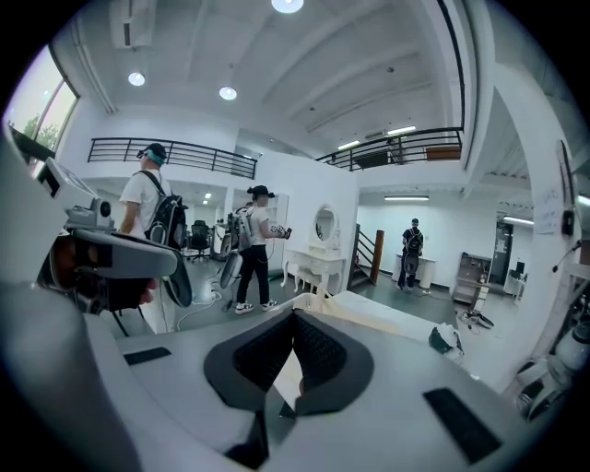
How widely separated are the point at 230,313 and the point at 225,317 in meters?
0.10

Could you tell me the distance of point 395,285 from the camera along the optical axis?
302.2 centimetres

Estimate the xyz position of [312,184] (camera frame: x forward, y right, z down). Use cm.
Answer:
(255.8, 35.2, -105.6)

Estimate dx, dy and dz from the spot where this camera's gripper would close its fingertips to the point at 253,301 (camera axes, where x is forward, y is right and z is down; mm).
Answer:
(1882, -633, 906)

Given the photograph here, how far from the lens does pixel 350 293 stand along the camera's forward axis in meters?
0.86

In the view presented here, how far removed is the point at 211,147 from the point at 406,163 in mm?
5861

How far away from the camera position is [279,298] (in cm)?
217.7

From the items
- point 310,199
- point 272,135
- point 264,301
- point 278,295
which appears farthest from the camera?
point 272,135

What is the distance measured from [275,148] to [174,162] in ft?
14.06

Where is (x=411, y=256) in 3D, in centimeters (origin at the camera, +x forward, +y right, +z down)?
(262.4, 267.9, 39.2)

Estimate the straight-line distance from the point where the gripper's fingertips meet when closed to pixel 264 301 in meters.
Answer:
1.92

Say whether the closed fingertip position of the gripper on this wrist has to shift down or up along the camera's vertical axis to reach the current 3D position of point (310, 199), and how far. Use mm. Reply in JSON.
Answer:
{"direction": "up", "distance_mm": 829}

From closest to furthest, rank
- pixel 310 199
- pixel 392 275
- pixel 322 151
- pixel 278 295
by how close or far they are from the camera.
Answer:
1. pixel 278 295
2. pixel 310 199
3. pixel 392 275
4. pixel 322 151

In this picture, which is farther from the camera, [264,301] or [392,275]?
[392,275]

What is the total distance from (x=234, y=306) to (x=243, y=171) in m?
4.55

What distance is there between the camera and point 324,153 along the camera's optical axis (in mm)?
6569

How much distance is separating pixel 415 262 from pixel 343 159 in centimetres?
383.1

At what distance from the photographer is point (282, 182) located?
3.35 m

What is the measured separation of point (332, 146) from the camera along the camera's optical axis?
671.9 centimetres

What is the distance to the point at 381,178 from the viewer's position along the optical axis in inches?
116.78

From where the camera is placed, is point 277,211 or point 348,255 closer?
point 348,255

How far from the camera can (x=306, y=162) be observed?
105.55 inches

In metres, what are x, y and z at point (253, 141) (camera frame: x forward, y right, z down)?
(5.230, -1.785, -4.310)

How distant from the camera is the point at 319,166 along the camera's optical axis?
242.9 cm

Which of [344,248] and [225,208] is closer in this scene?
[344,248]

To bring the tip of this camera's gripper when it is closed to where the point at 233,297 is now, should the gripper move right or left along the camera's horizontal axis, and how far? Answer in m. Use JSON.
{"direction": "left", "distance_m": 0.954}

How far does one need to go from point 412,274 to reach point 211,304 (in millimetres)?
3986
